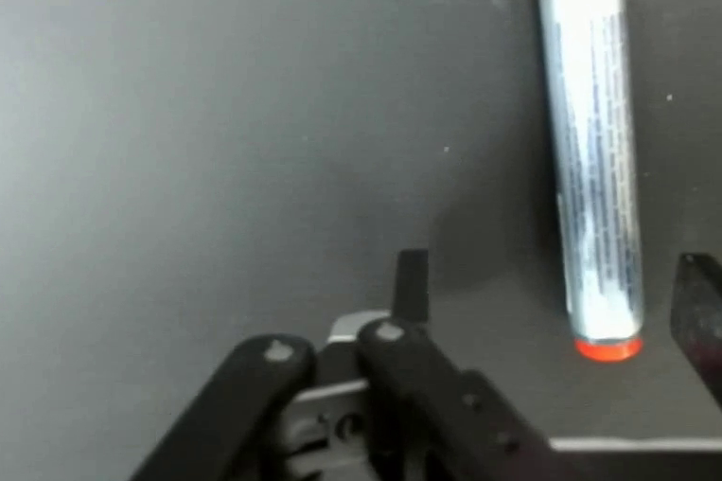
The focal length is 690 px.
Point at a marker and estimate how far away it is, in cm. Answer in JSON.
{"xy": [594, 153], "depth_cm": 15.4}
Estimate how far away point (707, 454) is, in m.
0.10
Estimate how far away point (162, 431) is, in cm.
18.7
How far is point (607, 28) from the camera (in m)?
0.14
